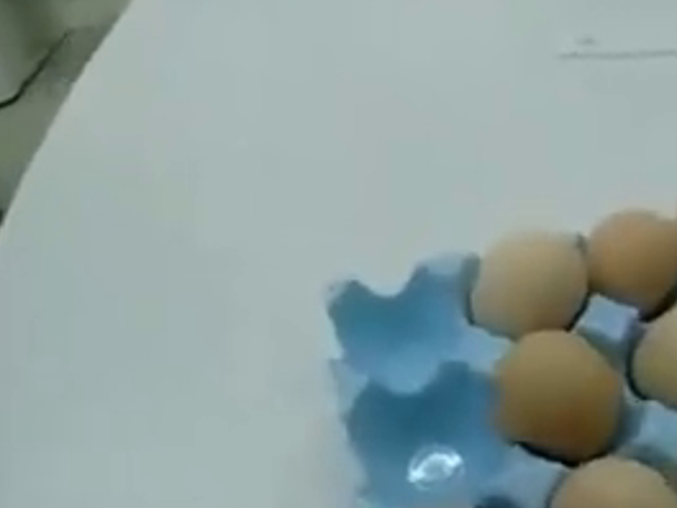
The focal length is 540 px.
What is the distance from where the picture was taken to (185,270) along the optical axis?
281 mm

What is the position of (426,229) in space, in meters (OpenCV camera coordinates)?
(0.045, -0.013, 0.278)

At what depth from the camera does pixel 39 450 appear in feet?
0.702

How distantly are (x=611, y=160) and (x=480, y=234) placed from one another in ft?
0.373

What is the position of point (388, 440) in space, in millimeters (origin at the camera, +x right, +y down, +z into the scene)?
(15, 61, 173)

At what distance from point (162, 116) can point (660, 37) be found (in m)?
0.474

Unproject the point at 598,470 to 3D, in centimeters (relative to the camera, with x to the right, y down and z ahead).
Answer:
(7.2, 6.2, 13.3)

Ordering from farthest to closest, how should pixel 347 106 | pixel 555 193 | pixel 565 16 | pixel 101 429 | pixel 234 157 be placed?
pixel 565 16, pixel 347 106, pixel 234 157, pixel 555 193, pixel 101 429

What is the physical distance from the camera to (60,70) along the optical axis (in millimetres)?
2796

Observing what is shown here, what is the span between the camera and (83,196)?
351 millimetres

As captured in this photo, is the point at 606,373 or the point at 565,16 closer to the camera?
the point at 606,373

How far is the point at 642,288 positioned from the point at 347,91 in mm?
279

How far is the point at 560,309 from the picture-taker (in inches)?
7.06

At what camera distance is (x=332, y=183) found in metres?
0.318

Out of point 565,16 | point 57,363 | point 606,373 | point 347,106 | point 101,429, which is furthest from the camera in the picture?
point 565,16

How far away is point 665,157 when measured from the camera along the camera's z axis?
0.994ft

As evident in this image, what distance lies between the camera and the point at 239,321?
251 millimetres

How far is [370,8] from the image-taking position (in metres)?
0.537

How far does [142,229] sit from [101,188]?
2.76 inches

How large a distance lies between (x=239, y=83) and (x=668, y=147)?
0.333 meters

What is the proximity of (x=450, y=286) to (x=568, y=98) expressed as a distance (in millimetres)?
237

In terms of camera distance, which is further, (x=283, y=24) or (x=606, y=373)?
(x=283, y=24)

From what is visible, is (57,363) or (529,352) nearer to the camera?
(529,352)
